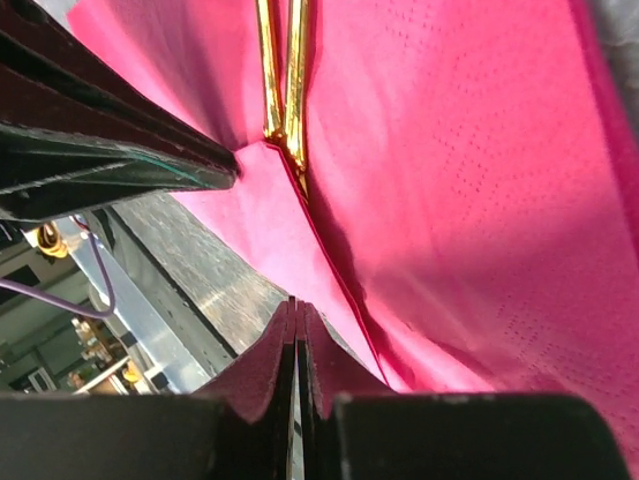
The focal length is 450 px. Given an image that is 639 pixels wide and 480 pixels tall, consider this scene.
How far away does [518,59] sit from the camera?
7.5 cm

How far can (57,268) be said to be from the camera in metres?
5.102

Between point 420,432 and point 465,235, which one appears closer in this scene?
point 420,432

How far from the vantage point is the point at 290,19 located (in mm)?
105

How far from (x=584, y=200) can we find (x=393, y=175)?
4.4 cm

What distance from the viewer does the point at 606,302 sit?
0.083m

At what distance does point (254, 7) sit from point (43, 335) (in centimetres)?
533.2

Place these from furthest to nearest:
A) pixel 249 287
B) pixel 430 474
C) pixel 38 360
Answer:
pixel 38 360, pixel 249 287, pixel 430 474

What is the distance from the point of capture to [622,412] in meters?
0.089

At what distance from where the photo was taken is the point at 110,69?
136mm

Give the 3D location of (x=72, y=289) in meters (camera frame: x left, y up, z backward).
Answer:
(2.804, -0.556, -4.971)

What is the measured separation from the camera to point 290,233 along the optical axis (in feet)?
0.509

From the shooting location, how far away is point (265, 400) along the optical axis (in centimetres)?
7.1

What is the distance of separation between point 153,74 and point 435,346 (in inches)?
6.01

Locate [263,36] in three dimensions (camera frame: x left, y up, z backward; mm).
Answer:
(14, 52, -116)

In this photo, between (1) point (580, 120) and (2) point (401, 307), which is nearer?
(1) point (580, 120)

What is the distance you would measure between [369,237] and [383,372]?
0.182 ft

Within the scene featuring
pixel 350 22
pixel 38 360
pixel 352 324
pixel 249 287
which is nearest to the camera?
pixel 350 22

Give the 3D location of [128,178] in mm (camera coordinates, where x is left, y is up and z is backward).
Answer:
(67, 22, -157)

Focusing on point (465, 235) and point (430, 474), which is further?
point (465, 235)

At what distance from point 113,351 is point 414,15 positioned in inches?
205.22

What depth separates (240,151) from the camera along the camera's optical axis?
0.158 m
